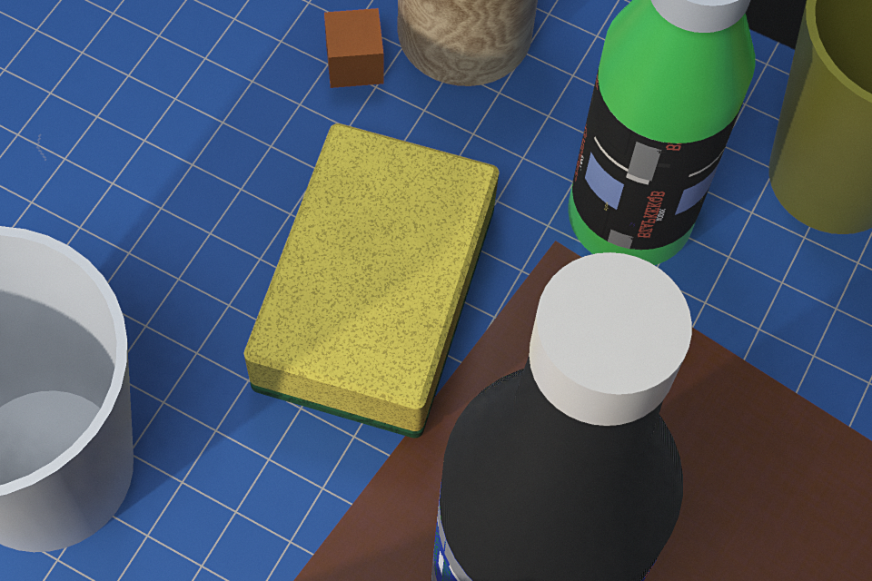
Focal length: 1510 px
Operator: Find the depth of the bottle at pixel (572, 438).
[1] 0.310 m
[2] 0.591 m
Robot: 1
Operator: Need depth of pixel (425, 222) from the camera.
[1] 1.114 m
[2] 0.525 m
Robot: 2
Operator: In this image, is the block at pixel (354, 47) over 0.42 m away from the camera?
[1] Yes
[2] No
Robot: 1
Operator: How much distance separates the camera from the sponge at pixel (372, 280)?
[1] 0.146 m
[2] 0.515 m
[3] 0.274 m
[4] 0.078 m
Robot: 2
